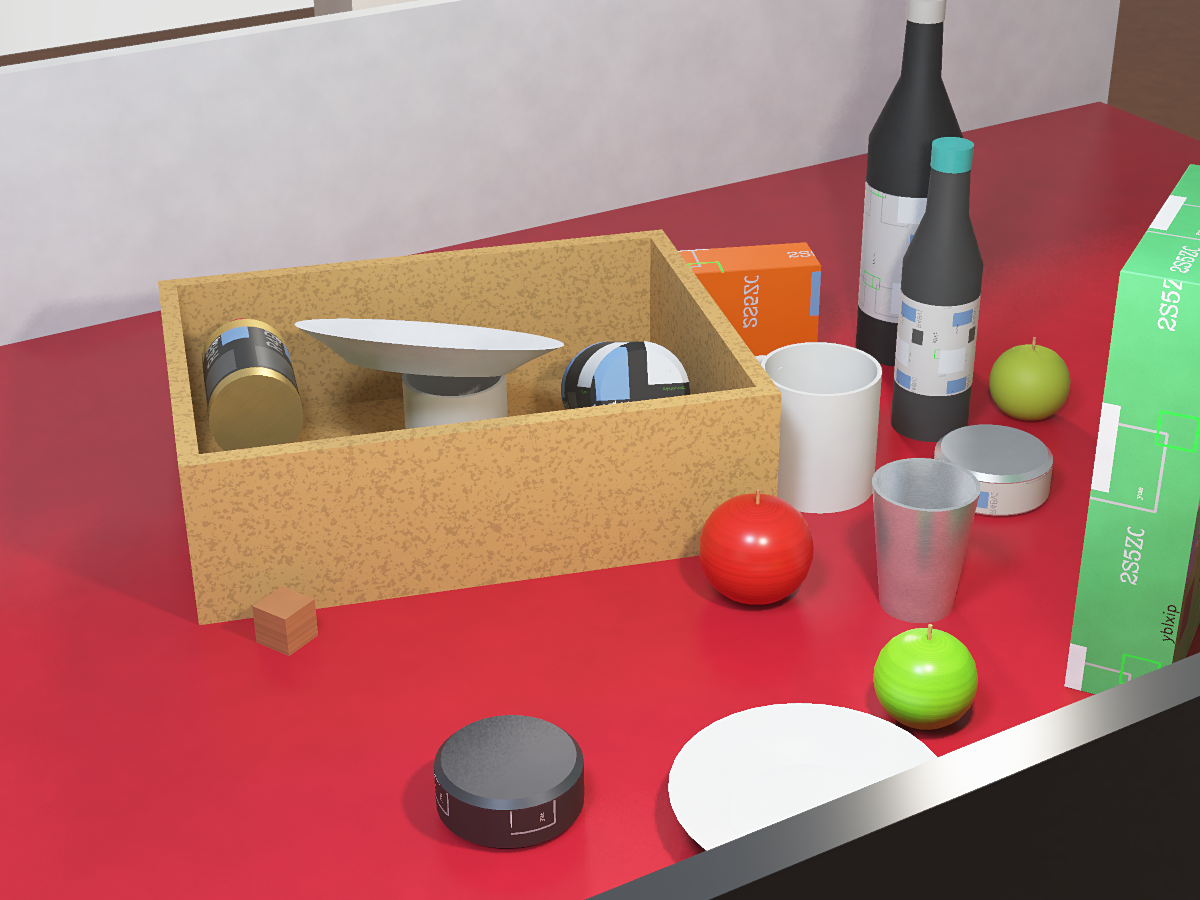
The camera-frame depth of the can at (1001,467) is 1.37 metres.
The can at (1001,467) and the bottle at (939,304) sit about 0.14 metres from each other.
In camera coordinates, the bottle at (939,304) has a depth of 1.42 metres.
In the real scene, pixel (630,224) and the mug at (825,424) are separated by 0.57 metres, point to point.
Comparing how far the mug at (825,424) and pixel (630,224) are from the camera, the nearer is the mug at (825,424).
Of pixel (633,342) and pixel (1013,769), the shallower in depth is pixel (1013,769).
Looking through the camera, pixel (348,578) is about 1.27 metres away.
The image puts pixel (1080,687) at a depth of 1.19 metres.
